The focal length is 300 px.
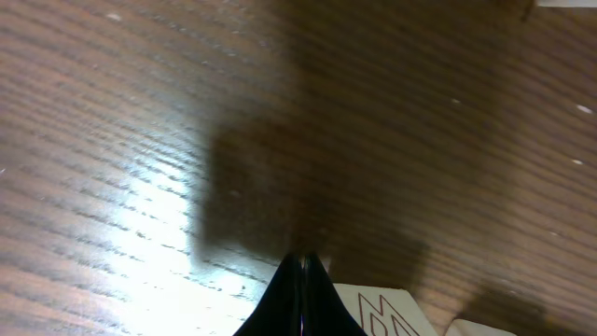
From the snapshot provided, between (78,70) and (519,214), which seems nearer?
(78,70)

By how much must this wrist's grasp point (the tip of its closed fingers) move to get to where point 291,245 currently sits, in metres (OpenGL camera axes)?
(-0.001, 0.009, -0.006)

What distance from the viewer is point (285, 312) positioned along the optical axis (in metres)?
0.061

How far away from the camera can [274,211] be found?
0.321 ft

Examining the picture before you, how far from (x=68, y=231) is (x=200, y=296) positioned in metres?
0.046

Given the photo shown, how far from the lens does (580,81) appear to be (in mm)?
96

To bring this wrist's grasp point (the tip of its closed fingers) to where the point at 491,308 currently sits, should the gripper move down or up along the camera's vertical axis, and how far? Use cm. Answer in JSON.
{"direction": "down", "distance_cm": 1.9}

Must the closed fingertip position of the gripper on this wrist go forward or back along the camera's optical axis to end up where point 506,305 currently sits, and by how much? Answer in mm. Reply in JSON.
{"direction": "forward", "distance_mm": 20}

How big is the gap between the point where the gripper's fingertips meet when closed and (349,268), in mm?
21

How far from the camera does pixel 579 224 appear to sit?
10.9 centimetres

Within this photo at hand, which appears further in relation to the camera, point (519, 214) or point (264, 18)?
point (519, 214)

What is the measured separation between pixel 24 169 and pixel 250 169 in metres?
0.066

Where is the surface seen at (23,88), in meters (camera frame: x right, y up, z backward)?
(-0.075, 0.022, -0.083)

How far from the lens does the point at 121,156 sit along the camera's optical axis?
0.294 feet

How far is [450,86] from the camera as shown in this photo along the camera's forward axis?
0.093 m

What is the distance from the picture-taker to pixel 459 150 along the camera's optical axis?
0.322 feet

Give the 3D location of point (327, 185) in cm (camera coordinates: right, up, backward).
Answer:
(1.0, -0.6, -9.7)

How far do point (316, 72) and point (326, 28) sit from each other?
0.041 feet

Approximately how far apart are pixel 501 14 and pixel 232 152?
90 mm

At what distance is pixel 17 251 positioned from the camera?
93 millimetres

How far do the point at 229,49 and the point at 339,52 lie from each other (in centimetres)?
3.2

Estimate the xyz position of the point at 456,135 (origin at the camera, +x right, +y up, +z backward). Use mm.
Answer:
(52, 10, -97)

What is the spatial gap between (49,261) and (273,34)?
9.9 cm

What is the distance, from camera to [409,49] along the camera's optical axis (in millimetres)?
89
